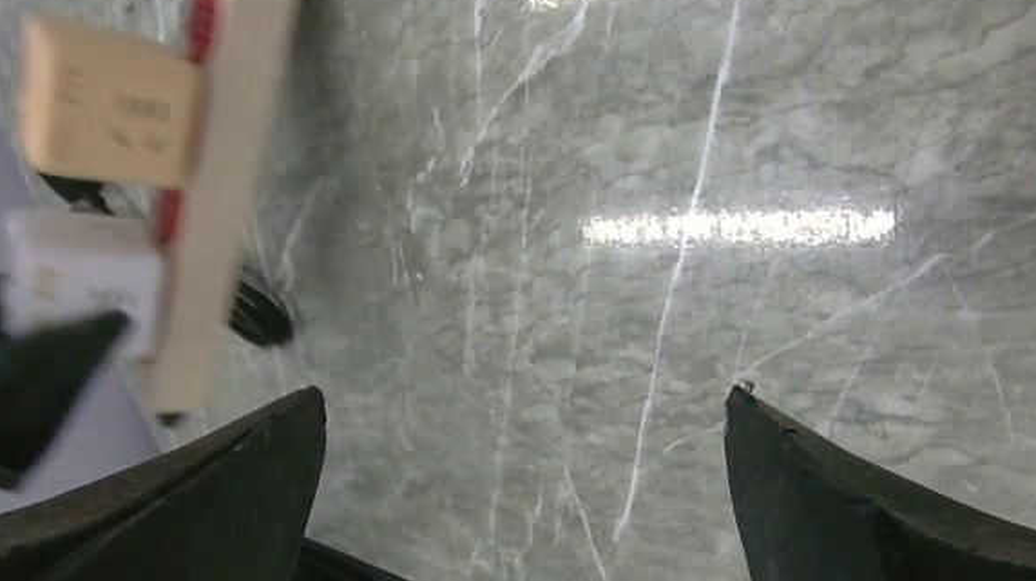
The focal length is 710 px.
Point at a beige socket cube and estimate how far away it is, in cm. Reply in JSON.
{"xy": [111, 102], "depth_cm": 28.6}
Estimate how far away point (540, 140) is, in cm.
29.4
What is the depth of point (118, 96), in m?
0.286
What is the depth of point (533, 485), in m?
0.398
